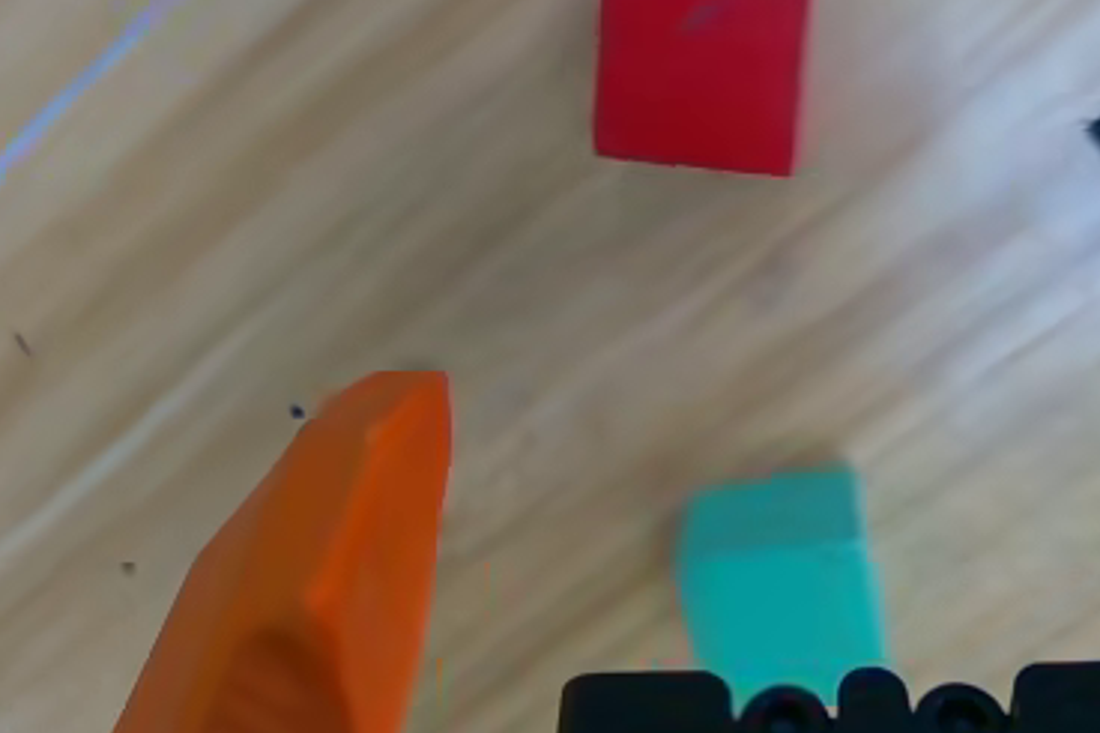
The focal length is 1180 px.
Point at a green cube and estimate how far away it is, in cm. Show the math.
Position in the image: (778, 575)
Edge pixels: (683, 608), (874, 574)
Apparent size = √((874 - 683)² + (608 - 574)²) = 194 px
Physical size ≈ 4.2 cm
Depth = focal length × physical size / apparent size = 1180 × 4.2 / 194 = 25.5 cm
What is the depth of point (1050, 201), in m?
0.27
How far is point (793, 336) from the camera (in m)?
0.28
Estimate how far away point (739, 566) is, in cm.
25.1
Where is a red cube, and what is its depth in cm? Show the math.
Position in the image: (703, 58)
Edge pixels: (597, 48), (802, 69)
Apparent size = √((802 - 597)² + (69 - 48)²) = 206 px
Physical size ≈ 3.9 cm
Depth = focal length × physical size / apparent size = 1180 × 3.9 / 206 = 22.3 cm
